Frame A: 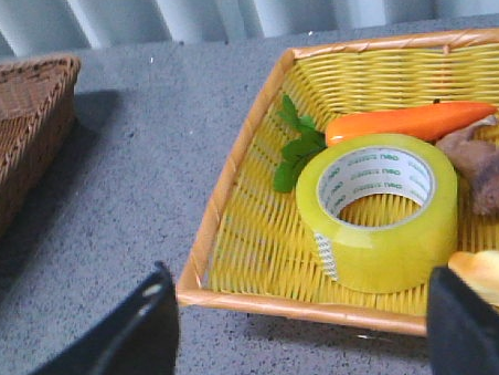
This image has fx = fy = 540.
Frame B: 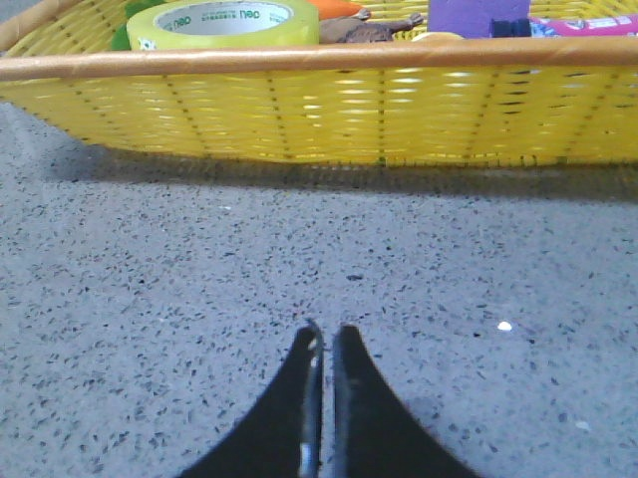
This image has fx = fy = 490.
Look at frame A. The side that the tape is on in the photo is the right.
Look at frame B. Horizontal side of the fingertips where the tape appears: left
